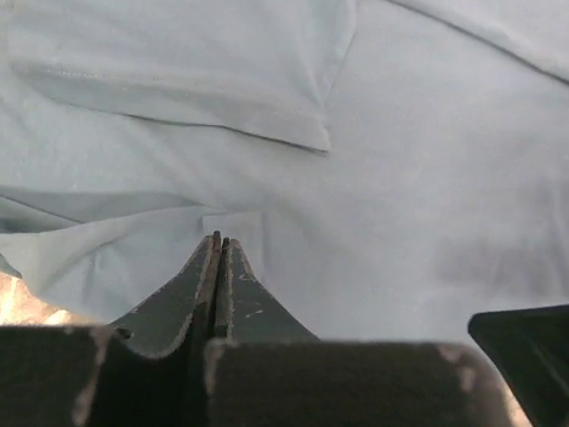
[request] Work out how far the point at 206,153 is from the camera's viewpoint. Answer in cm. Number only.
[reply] 28.4
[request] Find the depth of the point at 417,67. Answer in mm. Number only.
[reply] 336
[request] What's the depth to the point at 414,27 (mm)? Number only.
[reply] 334
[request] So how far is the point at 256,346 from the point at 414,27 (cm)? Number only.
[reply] 34.4
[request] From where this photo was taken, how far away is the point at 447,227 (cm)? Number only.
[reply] 35.1
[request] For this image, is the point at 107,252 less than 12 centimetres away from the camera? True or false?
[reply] false
